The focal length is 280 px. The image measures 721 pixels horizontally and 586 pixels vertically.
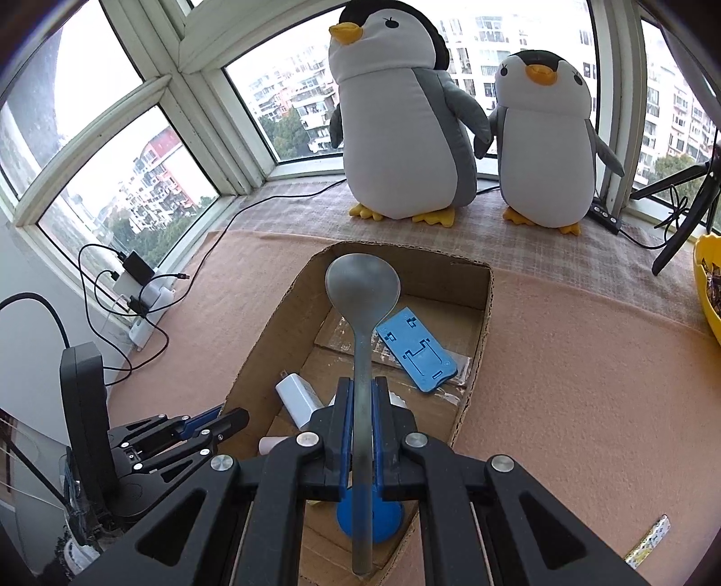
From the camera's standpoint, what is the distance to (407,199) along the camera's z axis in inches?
12.53

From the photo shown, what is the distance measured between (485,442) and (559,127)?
11.61 inches

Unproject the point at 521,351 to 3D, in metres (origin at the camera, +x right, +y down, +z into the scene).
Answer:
(0.139, 0.033, 0.214)

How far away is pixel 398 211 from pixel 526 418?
0.277 m

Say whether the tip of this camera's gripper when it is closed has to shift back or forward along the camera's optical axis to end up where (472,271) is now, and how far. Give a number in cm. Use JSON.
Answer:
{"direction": "forward", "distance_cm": 7.8}

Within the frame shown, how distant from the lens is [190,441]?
149 mm

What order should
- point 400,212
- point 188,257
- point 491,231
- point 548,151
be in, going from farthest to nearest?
point 188,257, point 400,212, point 491,231, point 548,151

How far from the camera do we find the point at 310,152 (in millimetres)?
512

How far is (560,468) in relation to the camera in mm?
150

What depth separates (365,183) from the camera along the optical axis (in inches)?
12.91

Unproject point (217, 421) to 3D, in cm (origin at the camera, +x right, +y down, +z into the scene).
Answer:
(-11.2, 8.3, 18.4)

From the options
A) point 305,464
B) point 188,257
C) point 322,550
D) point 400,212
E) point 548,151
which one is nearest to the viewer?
point 305,464

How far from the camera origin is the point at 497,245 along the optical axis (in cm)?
28.4

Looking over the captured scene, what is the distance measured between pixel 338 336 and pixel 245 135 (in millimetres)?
505

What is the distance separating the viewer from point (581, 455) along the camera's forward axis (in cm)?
14.8

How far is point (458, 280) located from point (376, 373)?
10.7 centimetres

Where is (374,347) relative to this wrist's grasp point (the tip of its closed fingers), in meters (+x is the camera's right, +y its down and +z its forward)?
(0.010, -0.006, 0.124)

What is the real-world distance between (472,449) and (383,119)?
32.7 cm

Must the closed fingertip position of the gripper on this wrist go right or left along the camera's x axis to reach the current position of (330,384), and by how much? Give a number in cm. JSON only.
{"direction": "left", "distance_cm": 3.0}

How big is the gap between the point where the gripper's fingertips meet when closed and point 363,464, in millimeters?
43

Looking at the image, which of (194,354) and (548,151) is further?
(194,354)

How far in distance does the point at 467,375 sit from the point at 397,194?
226 mm

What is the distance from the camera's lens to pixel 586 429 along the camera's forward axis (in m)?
0.157

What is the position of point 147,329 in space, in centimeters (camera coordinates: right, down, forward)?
(-39.7, 2.9, 40.3)

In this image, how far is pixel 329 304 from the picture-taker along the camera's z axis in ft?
0.953

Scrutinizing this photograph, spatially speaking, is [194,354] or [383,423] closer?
[383,423]

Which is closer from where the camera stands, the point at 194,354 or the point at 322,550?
the point at 322,550
